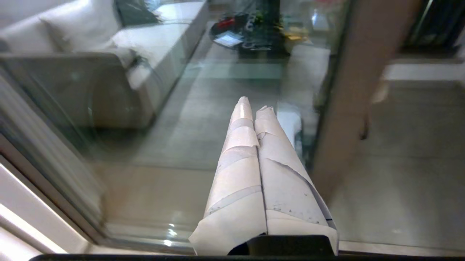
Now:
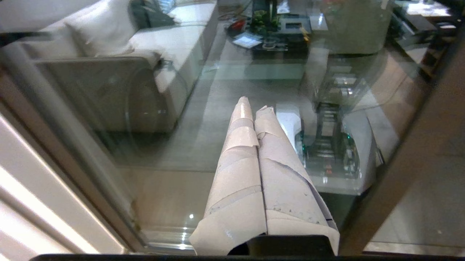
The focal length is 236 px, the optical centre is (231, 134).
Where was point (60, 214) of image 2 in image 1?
[11, 206]
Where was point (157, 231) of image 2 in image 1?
[125, 225]
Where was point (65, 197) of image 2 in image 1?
[16, 190]
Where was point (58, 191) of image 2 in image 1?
[8, 184]
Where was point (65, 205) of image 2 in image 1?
[17, 198]
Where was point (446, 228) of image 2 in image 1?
[409, 227]
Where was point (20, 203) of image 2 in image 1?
out of view
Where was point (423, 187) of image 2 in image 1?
[392, 187]
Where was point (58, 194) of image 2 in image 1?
[7, 187]
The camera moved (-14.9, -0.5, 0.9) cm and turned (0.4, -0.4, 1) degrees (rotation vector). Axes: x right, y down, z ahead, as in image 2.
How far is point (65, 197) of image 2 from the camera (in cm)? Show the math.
Same point in image 1: (16, 190)
Lens distortion: small
Without the rotation = (16, 190) rotated by (-0.4, 0.4, -1) degrees = (20, 195)
Disparity in x = 20 − 65 = -45 px
Pixels from centre = 20 − 231 = -211 px
Depth = (focal length × move right − pixels from centre × move ahead) / disparity = (236 × (-14.9) − (-211) × 0.9) / (-45) = (-3516.4 − (-189.9)) / (-45) = -3326.5 / (-45) = 73.9 cm
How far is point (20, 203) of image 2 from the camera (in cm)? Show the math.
Same point in image 1: out of view, so can't triangulate
Depth ≈ 62.5 cm
